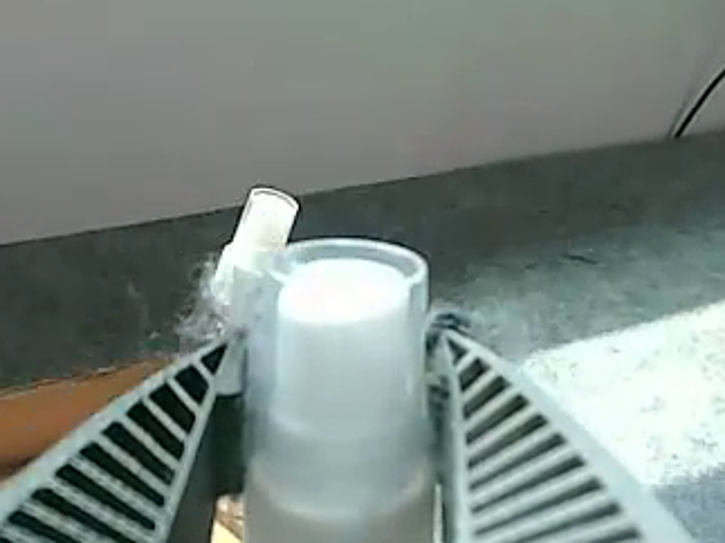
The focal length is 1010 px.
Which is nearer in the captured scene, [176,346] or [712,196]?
[176,346]

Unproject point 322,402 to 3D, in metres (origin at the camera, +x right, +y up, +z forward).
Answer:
(-0.005, -0.016, 0.122)

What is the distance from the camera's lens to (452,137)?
62.7cm

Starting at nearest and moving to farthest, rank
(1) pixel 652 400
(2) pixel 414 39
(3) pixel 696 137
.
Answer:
(1) pixel 652 400 < (2) pixel 414 39 < (3) pixel 696 137

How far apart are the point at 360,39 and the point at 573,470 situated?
45.6cm

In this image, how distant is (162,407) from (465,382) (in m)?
0.037

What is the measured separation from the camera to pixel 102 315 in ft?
1.596

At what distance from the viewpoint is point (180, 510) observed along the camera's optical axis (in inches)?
4.14

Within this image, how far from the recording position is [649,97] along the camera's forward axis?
0.698 meters

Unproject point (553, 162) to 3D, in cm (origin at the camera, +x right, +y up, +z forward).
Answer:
(12.5, 7.2, 67.6)

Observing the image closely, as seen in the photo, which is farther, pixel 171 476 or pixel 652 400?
pixel 652 400

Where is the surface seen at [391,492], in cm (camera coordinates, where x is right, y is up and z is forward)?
(0.3, -2.7, 12.6)

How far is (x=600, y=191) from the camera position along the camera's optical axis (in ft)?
2.167

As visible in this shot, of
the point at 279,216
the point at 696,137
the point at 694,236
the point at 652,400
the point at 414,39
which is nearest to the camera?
the point at 279,216

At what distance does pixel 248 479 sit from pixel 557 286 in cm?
46.3

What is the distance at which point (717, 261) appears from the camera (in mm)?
625

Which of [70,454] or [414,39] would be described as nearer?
[70,454]

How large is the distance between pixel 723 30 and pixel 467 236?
9.69 inches

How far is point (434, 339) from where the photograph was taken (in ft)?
0.443

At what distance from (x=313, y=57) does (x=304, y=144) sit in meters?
0.058

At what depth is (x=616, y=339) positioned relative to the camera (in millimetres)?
550

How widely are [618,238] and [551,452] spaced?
531 mm

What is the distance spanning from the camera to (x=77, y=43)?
455 mm
